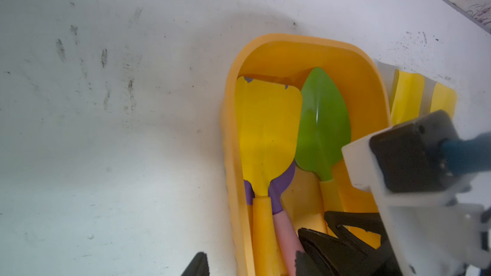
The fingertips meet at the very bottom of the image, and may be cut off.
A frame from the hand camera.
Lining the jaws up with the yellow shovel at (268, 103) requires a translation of 12 millimetres to the right and 42 millimetres up.
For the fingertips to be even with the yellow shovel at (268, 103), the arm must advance 119 millimetres.
